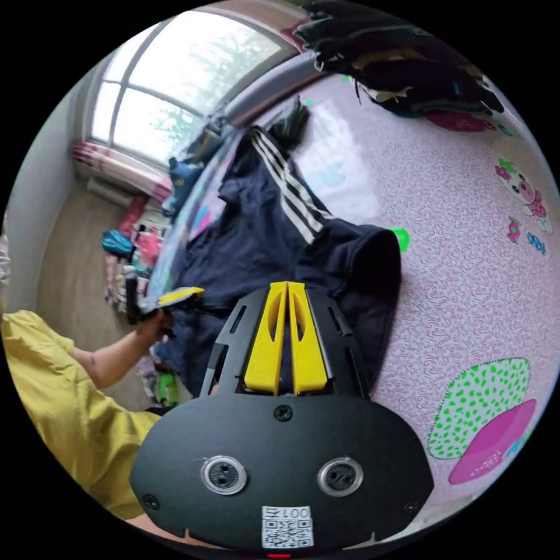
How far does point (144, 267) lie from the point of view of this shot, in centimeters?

151 cm.

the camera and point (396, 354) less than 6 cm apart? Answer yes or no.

No.

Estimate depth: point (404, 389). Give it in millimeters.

132 mm.

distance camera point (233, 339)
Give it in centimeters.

8 cm.

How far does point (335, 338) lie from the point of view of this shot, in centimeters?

8 cm.

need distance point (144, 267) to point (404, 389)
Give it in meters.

2.24 m.

